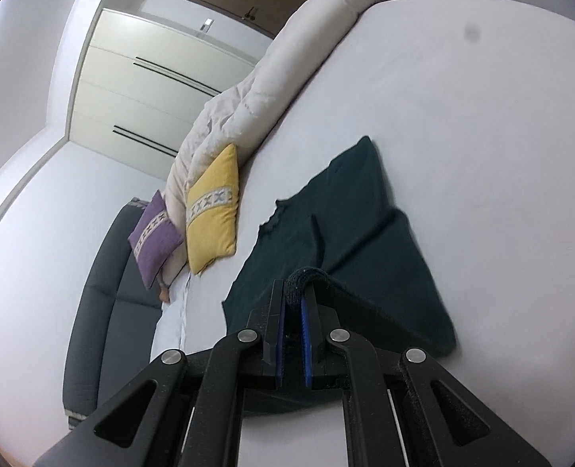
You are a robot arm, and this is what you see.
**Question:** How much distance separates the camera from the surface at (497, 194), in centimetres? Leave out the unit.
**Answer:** 17.1

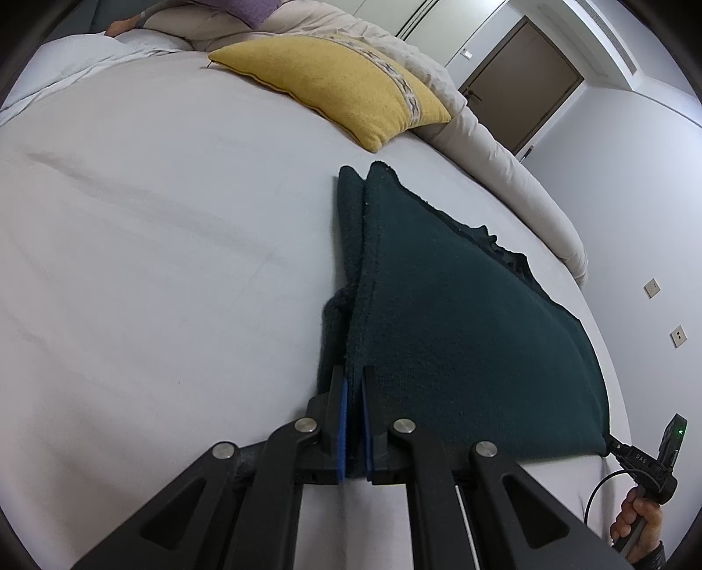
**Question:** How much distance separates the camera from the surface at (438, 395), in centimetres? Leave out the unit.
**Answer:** 13.3

